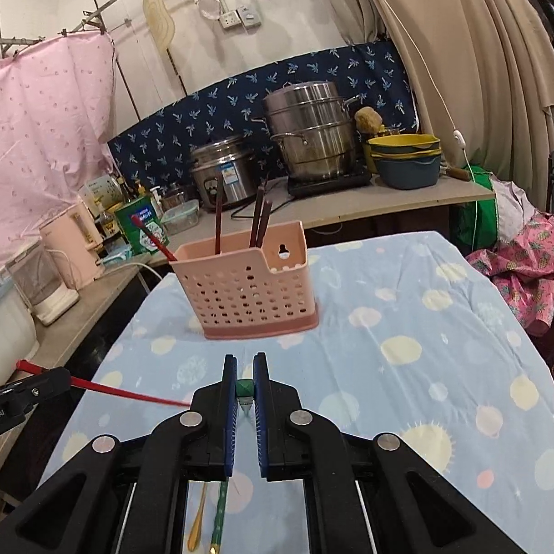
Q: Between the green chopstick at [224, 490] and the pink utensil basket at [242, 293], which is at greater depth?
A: the pink utensil basket
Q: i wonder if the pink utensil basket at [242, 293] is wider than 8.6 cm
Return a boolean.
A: true
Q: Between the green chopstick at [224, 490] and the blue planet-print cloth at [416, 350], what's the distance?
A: about 27.6 cm
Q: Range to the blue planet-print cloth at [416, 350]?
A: about 30.1 cm
